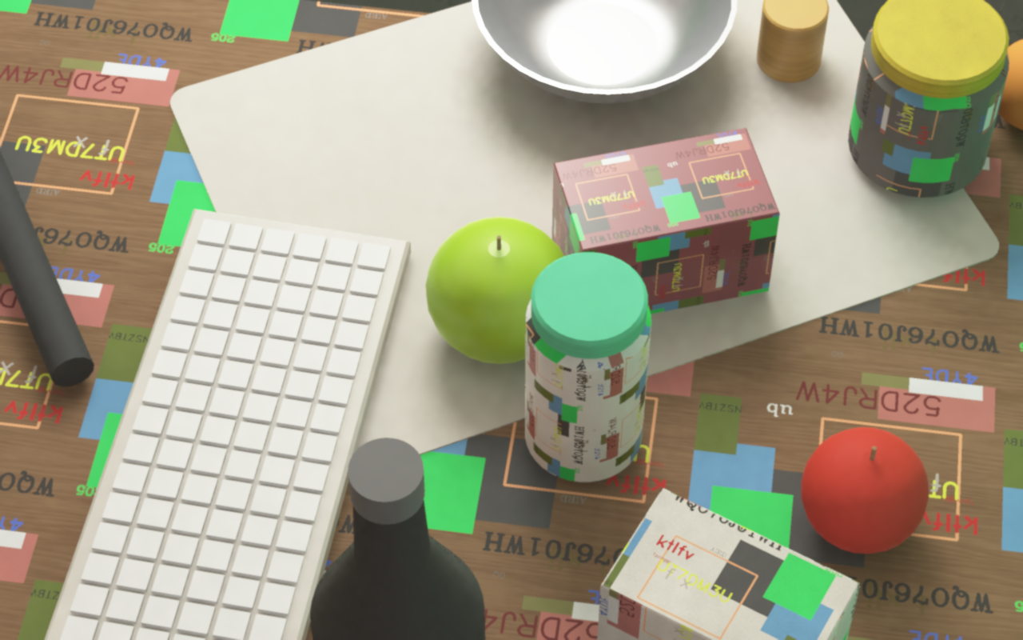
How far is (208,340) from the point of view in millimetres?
1304

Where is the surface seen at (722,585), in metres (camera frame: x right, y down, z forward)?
(0.094, 0.118, 1.038)

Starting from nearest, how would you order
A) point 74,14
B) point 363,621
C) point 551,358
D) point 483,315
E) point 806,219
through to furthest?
point 363,621, point 551,358, point 483,315, point 806,219, point 74,14

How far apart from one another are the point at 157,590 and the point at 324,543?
9.0 cm

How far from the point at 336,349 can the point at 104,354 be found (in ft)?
0.443

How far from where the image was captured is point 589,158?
130.9cm

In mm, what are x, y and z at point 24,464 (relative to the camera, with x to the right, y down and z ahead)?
(-267, 79, 1277)

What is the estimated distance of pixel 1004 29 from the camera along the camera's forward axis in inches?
52.19

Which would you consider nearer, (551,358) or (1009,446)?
(551,358)

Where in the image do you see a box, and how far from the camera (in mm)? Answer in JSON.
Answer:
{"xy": [674, 217], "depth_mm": 1284}

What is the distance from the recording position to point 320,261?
52.75 inches

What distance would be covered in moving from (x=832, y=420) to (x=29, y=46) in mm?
557

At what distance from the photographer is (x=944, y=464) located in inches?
50.27

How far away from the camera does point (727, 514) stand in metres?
1.258

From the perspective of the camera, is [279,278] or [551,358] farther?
[279,278]

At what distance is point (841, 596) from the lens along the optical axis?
1034 mm

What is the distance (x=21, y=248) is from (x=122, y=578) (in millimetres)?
226

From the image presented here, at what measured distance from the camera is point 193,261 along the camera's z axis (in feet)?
4.386
